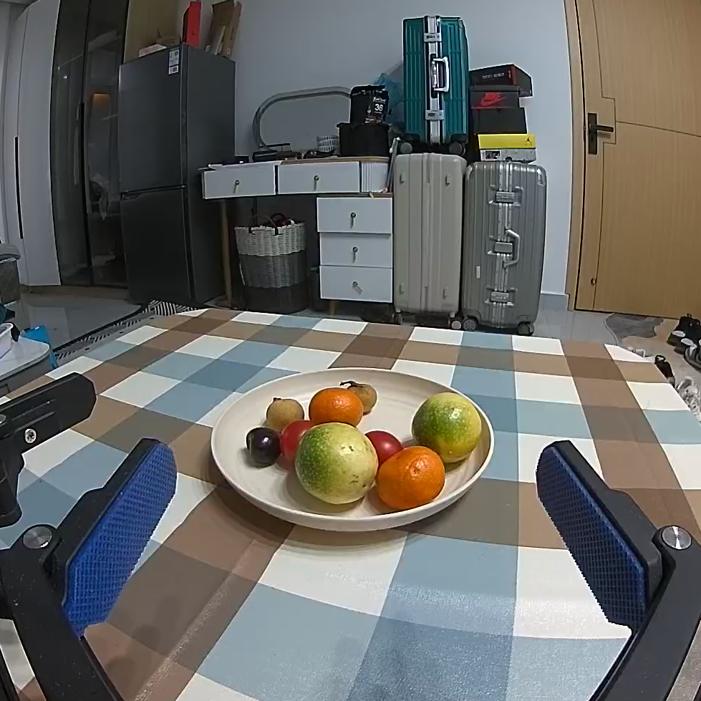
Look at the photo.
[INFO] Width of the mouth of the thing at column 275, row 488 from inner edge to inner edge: 0.186 metres
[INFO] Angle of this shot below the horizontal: 21°
